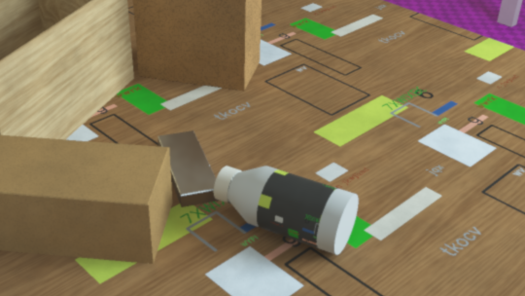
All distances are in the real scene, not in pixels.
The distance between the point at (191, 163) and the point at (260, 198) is 4.3in.
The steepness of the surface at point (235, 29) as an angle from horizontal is 90°.
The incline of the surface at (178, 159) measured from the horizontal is 0°.
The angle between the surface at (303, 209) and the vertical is 41°.
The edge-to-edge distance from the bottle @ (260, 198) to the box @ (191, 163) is 0.2in.
